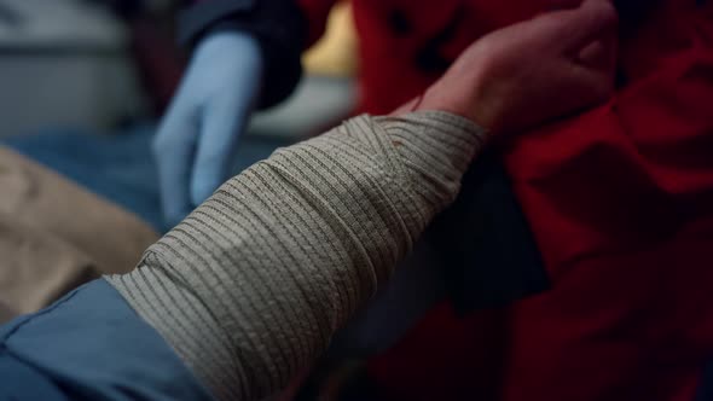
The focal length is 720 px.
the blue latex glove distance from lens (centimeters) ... 60.8
